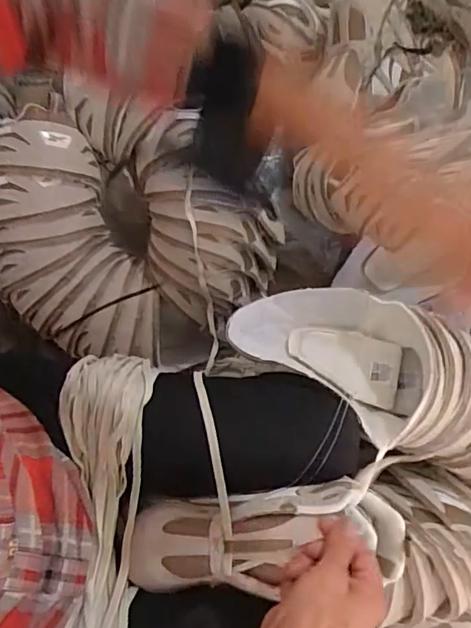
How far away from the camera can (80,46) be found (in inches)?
11.50

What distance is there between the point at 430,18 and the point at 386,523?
796 millimetres

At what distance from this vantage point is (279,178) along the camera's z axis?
0.855 metres

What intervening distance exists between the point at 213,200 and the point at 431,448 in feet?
1.305

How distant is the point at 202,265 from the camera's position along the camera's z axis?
0.695 metres

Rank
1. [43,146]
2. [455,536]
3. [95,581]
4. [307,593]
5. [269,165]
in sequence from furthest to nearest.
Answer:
[269,165] → [43,146] → [455,536] → [95,581] → [307,593]

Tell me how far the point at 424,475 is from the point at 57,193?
0.577 meters

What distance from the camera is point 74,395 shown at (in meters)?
0.480

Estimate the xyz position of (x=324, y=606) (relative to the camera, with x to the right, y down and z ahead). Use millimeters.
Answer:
(59, 195, 335)

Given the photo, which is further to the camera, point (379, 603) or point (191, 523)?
point (191, 523)

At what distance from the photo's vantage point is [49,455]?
43.0cm

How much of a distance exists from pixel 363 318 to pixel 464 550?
0.270 metres

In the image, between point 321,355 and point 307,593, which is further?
point 321,355

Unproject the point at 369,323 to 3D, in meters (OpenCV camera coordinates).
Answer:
(0.160, 0.012, 0.615)

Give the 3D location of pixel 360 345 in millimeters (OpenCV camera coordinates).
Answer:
(152, 39, 627)

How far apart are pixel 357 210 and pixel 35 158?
446 mm

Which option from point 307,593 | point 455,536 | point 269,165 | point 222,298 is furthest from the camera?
point 269,165

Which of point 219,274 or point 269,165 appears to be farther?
point 269,165

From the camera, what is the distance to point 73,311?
27.69 inches

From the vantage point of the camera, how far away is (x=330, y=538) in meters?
0.387

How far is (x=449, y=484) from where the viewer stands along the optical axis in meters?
0.608

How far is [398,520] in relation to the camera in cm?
48.6

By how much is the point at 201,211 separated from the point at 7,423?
0.365 m
